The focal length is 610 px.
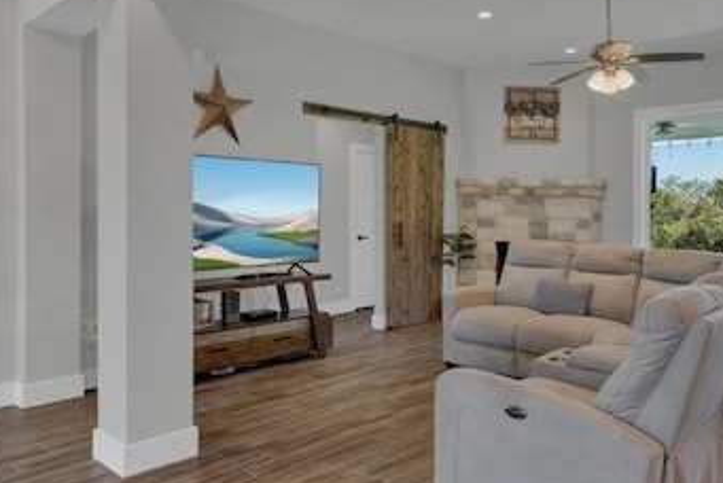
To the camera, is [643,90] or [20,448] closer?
[20,448]

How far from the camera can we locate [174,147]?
3136 millimetres

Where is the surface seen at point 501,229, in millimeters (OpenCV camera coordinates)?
(1601, -139, 6720)

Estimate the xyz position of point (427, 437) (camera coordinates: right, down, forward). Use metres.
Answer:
(0.37, 1.06, 3.33)

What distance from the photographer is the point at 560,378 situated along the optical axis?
2.86m

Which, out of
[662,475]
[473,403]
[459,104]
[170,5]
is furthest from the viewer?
[459,104]

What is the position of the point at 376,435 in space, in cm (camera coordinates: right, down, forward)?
(10, 106, 339)

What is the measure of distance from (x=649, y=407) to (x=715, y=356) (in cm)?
27

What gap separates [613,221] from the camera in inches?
256

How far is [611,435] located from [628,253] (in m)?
2.83

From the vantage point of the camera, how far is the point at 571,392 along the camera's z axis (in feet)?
7.79

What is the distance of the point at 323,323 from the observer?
5.18 m

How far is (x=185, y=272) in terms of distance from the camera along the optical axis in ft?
10.6

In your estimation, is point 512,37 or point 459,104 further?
point 459,104

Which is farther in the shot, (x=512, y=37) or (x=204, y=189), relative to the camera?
(x=512, y=37)

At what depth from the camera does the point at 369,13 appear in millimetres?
5043

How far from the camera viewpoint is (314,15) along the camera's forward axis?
16.9 feet

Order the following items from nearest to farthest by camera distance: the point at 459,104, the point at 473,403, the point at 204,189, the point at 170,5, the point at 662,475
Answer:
the point at 662,475
the point at 473,403
the point at 170,5
the point at 204,189
the point at 459,104

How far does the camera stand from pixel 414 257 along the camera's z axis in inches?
250

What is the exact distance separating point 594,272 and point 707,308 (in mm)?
2567

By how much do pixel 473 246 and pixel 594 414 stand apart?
16.2 ft

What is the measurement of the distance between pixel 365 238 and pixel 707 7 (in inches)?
173

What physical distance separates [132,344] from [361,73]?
12.2ft
